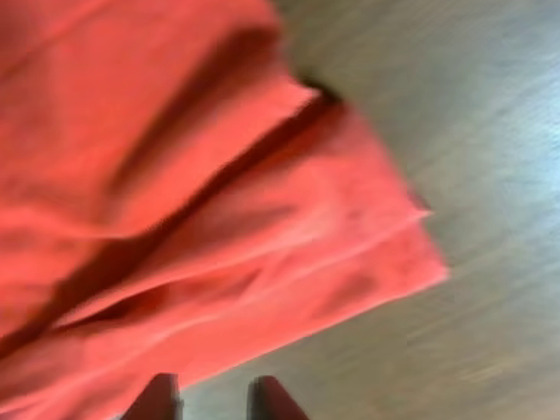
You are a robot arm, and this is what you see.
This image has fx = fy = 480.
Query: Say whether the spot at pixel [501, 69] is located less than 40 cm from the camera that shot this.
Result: yep
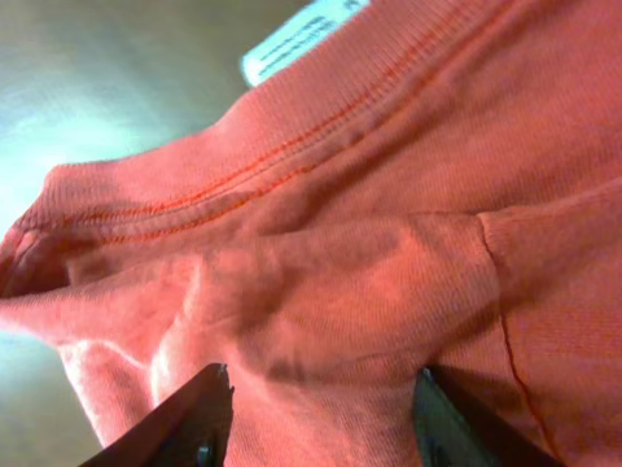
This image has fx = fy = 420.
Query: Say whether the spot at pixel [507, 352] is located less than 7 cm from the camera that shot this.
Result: nope
